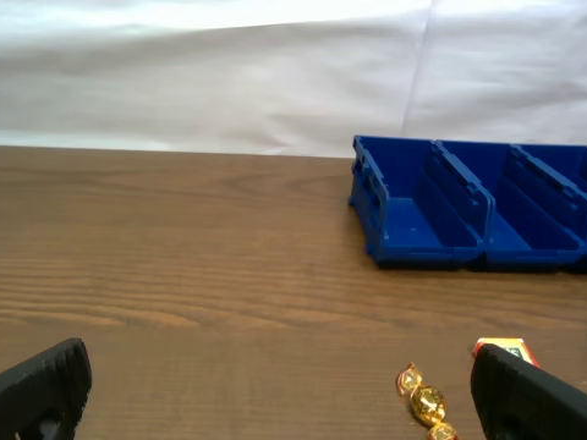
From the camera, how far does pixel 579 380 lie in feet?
0.994

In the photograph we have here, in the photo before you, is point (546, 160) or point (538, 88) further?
point (538, 88)

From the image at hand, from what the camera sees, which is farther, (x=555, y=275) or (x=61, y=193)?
(x=61, y=193)

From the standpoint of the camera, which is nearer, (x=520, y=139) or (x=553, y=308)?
(x=553, y=308)

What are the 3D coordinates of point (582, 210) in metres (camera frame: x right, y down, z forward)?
(0.269, -0.009, 0.382)

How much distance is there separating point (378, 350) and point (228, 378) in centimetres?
11.8

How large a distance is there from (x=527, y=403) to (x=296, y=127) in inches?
21.32

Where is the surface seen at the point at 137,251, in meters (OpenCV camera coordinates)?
(-0.158, 0.032, 0.393)

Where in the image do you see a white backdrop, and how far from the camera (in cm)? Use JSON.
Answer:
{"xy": [159, 73], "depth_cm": 53.8}

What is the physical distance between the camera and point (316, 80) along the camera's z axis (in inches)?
21.62

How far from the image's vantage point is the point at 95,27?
50.4 centimetres

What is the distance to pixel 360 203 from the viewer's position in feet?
1.463

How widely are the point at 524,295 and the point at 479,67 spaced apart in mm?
329

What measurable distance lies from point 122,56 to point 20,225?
26.2 cm

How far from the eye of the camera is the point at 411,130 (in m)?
0.596

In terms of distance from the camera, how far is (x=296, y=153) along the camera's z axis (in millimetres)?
608

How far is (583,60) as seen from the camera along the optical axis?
559 millimetres

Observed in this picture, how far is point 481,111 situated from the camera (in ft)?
1.928

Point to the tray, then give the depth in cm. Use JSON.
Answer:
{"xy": [508, 205], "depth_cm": 48.3}
